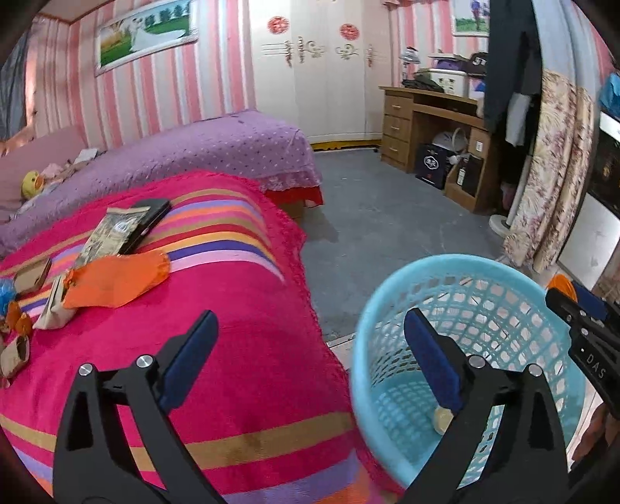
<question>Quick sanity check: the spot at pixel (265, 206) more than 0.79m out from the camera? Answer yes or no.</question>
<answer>no</answer>
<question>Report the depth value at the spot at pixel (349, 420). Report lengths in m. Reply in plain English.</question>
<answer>Measured from the camera, the spot at pixel (349, 420) is 0.137m away.</answer>
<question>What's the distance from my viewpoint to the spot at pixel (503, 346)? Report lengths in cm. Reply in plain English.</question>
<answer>From the viewpoint of this photo, the spot at pixel (503, 346) is 21.7cm away.</answer>
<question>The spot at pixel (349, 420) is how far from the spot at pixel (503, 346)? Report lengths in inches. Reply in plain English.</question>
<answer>Between the spot at pixel (503, 346) and the spot at pixel (349, 420), the distance is 9.4in.</answer>
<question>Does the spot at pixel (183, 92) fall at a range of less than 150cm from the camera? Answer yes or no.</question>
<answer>no</answer>
